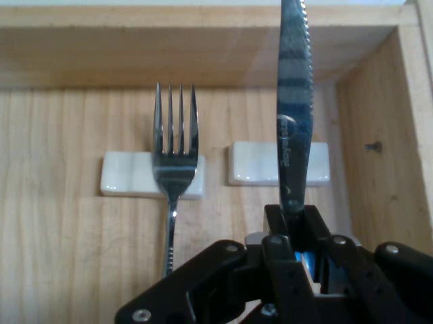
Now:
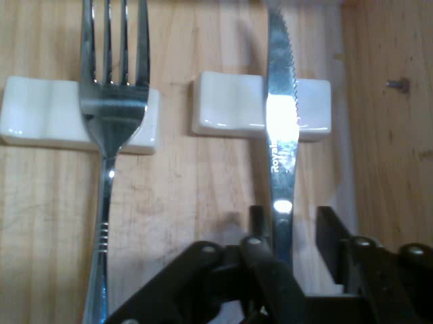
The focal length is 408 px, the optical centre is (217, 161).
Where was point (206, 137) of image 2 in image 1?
[238, 186]
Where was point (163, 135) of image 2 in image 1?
[208, 185]
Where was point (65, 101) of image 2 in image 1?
[143, 166]
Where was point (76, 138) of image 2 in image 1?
[151, 190]
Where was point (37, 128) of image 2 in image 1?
[125, 185]
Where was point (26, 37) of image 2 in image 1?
[114, 121]
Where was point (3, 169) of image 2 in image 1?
[101, 213]
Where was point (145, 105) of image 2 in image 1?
[195, 166]
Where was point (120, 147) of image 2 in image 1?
[179, 195]
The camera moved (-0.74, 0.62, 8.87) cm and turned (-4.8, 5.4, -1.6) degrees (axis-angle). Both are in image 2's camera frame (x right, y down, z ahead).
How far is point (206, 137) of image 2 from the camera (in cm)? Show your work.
Same point in image 1: (238, 186)
Lens distortion: small
Without the rotation = (238, 186) rotated by (4.8, -5.4, 1.6) degrees = (199, 152)
Shift in y = 152 - 137 = 15 px
Pixels from centre = 152 - 161 = -9 px
Depth = (focal length * move down - pixels from centre * move ahead) / shift = (408 * 0.62 - (-9) * 8.87) / 15 = (252.96 - (-79.83)) / 15 = 332.79 / 15 = 22.2 cm
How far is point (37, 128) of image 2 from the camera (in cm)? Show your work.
Same point in image 1: (125, 185)
Lens distortion: small
Without the rotation = (125, 185) rotated by (4.8, -5.4, 1.6) degrees = (84, 148)
Shift in x = 84 - 37 = 47 px
Pixels from centre = 84 - 217 = -133 px
Depth = (focal length * move right - pixels from centre * move ahead) / shift = (408 * (-0.74) - (-133) * 8.87) / 47 = (-301.92 - (-1179.71)) / 47 = 877.79 / 47 = 18.7 cm
